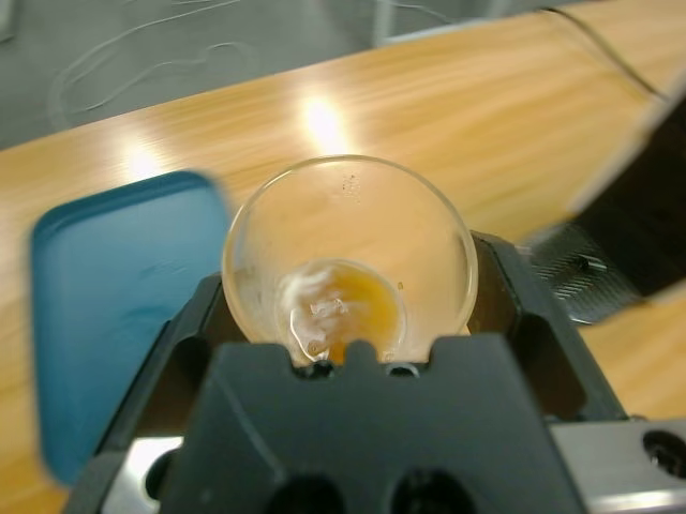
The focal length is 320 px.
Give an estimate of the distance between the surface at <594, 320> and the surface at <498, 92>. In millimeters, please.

303 millimeters

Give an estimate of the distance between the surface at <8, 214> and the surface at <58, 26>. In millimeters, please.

2407 millimeters

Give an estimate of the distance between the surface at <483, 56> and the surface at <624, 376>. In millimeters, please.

415 millimeters

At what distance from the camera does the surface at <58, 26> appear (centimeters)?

171.9 centimeters

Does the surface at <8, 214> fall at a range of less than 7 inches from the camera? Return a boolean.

false

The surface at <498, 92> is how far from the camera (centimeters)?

39.1 centimeters

